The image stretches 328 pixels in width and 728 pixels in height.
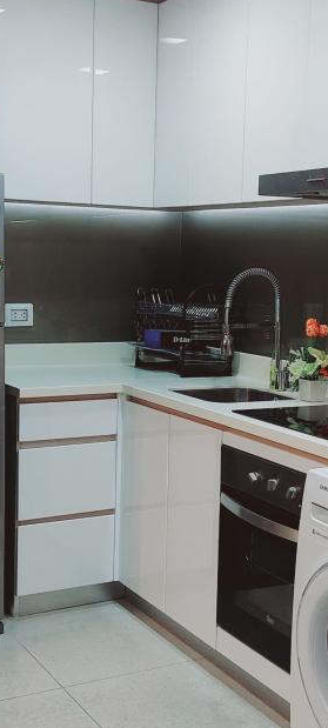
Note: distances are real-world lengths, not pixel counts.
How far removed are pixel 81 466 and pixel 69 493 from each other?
11cm

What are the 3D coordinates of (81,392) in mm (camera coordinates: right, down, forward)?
(-297, 103, 3425)

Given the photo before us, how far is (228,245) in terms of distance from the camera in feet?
13.3

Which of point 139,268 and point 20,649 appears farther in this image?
point 139,268

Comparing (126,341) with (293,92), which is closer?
(293,92)

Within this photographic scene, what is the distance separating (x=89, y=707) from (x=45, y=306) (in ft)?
5.89

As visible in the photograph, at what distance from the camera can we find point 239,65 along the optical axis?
339 cm

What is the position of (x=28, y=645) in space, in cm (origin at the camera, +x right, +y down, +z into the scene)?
(-47, 97, 327)

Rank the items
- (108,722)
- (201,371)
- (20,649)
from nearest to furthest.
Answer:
1. (108,722)
2. (20,649)
3. (201,371)

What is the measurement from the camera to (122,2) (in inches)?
151

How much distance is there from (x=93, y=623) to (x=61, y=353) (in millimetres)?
1193

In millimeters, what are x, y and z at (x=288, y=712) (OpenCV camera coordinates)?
(362, 1012, 2731)

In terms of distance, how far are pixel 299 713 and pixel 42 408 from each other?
146 centimetres

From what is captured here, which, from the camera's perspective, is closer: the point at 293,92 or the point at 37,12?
the point at 293,92

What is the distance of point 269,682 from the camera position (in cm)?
274

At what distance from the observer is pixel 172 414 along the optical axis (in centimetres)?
320

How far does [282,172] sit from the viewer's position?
10.4 feet

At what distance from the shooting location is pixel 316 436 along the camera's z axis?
259 cm

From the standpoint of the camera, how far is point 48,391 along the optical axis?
3.35 meters

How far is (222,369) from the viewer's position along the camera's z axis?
384 centimetres

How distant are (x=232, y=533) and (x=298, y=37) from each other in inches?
62.9

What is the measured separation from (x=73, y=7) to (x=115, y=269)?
1102mm

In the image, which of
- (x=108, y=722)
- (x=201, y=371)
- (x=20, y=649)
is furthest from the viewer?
(x=201, y=371)
